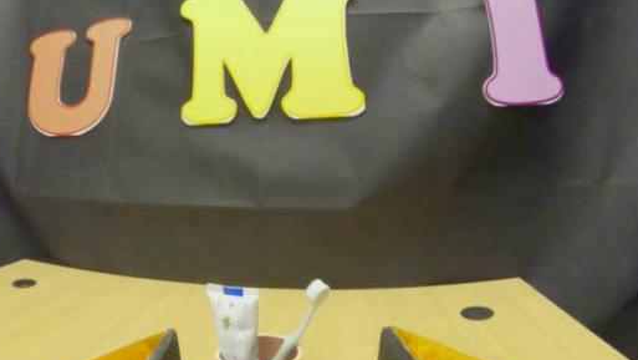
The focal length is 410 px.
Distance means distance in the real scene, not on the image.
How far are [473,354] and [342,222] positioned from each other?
356 millimetres

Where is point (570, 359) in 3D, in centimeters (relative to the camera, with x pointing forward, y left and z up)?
(38.8, -33.1, -26.7)

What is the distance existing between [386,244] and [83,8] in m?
0.934

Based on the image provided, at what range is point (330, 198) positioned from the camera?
0.709m

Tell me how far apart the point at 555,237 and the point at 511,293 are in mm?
151

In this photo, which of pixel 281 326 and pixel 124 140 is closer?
pixel 281 326

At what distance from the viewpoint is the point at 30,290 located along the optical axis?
0.607 meters

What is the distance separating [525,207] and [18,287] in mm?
1009

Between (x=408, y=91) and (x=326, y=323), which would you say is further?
(x=408, y=91)

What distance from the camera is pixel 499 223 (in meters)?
0.680

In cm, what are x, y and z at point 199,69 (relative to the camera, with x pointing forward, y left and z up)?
(74.0, 23.6, 24.9)

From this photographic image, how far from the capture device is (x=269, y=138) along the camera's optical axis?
72.5cm

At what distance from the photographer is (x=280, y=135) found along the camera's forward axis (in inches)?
28.44

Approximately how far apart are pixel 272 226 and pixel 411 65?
414 mm

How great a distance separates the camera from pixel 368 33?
683 millimetres

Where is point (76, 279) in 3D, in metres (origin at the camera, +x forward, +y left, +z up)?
(0.712, 0.510, -0.251)

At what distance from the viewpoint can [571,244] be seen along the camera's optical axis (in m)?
0.652

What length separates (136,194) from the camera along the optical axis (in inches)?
29.62

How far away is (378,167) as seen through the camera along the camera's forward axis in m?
0.690

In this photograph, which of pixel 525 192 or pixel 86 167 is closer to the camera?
pixel 525 192

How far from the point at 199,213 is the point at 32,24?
76.9 cm
